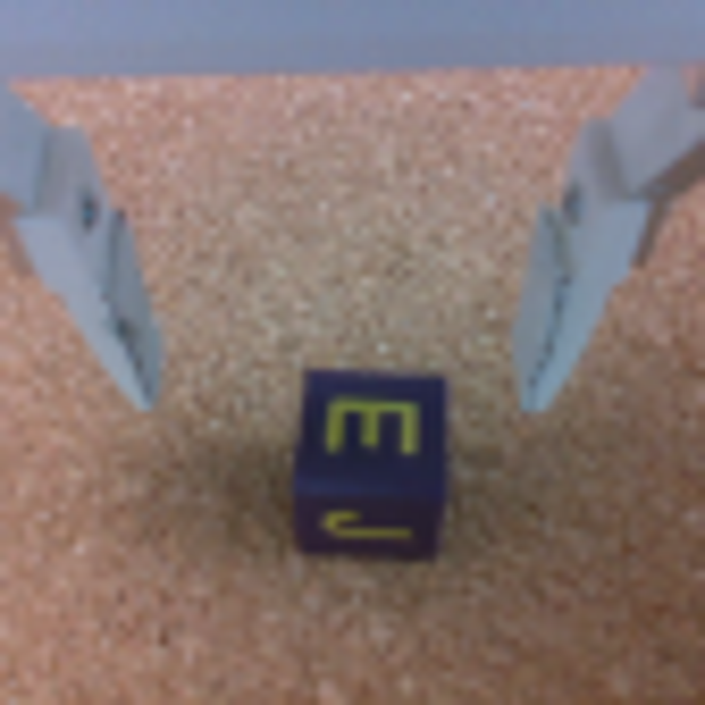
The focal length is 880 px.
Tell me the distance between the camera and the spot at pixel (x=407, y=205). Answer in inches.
11.9 inches
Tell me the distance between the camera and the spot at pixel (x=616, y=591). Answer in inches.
8.7 inches
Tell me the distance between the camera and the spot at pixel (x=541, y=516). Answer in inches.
9.2 inches
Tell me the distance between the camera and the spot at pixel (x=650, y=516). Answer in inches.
9.2 inches
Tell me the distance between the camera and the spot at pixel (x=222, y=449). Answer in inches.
9.6 inches
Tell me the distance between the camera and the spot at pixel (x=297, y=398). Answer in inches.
10.0 inches
